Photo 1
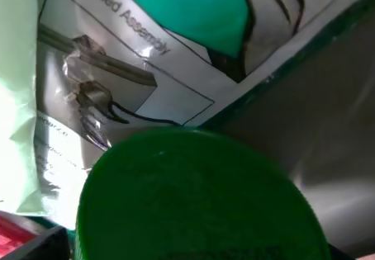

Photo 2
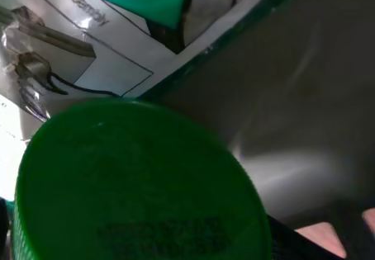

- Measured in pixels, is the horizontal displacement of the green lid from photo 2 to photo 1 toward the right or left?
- Right
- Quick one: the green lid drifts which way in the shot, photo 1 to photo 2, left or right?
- Left
